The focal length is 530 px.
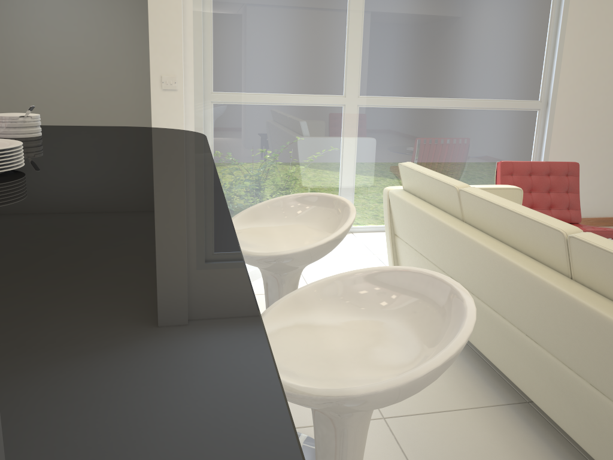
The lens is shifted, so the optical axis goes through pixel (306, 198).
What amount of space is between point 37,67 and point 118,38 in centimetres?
124

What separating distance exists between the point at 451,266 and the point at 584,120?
3.46 metres

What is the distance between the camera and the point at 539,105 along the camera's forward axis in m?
5.16

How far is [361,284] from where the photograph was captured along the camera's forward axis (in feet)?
4.04

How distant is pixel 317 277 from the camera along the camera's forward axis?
12.7ft

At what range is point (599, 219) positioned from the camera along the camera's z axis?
5528 mm

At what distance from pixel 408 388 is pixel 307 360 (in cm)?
23

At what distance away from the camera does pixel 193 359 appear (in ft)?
1.25

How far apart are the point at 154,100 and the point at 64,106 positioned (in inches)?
177

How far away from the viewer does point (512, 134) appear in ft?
17.0

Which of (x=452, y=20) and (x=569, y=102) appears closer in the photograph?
(x=452, y=20)

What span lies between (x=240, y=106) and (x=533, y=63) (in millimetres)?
2822

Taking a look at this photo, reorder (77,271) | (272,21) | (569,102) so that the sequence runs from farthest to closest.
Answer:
(569,102) → (272,21) → (77,271)

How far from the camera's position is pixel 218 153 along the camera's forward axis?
4.61 meters

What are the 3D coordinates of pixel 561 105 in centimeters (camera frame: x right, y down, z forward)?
(248, -91, 515)

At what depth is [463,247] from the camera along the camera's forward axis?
8.16 feet

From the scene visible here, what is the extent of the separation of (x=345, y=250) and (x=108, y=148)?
10.7 ft

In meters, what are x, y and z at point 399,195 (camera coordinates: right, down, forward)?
(0.57, -0.02, 3.22)

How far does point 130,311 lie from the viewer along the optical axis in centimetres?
45

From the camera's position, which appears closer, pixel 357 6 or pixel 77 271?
pixel 77 271

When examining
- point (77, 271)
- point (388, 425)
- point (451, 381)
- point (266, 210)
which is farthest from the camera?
point (451, 381)

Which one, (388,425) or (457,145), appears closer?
(388,425)

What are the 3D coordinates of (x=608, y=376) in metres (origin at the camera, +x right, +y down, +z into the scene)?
(0.95, 0.56, 1.67)
